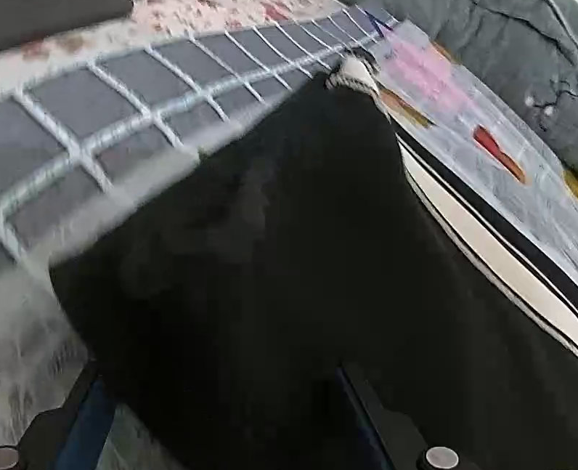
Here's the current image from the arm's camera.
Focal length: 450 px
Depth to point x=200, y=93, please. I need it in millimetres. Around 200 mm
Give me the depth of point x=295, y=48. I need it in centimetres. Around 31.6 cm
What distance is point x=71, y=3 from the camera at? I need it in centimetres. Around 20.5 cm
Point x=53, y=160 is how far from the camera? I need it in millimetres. Around 135 mm
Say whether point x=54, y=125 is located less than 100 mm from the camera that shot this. No
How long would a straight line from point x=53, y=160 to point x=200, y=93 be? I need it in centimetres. Around 8.6 cm
